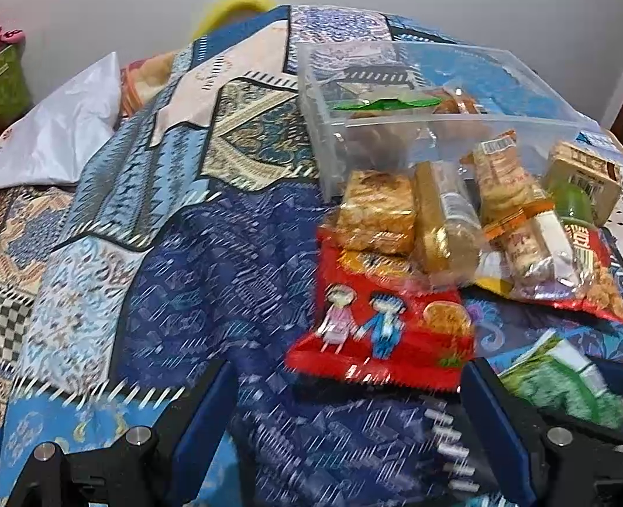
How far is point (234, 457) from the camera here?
0.504 feet

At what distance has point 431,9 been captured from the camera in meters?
1.168

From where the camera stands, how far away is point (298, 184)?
29.5 cm

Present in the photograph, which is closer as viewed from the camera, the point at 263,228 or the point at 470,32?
the point at 263,228

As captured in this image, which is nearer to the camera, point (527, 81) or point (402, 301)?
point (402, 301)

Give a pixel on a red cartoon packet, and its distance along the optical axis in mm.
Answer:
[385,328], 158 mm

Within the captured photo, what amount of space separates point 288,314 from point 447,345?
0.098 metres

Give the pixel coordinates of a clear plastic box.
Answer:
(409, 88)

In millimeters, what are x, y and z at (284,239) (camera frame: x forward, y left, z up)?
(254, 19, 10)

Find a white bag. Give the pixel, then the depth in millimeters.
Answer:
[57, 130], 604 millimeters

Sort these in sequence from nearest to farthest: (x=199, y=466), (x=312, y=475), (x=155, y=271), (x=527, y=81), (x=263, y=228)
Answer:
1. (x=199, y=466)
2. (x=312, y=475)
3. (x=155, y=271)
4. (x=263, y=228)
5. (x=527, y=81)

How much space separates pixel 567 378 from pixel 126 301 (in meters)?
0.268

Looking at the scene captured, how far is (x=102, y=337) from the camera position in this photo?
21.2cm

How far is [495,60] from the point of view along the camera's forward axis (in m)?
0.339

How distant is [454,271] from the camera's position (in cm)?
17.7

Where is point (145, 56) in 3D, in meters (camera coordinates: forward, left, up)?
(1.181, 0.684, 0.788)

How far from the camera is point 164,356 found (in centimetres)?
20.3

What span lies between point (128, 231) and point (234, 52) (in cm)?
32.4

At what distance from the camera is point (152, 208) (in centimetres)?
30.7

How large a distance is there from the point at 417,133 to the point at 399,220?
0.273ft
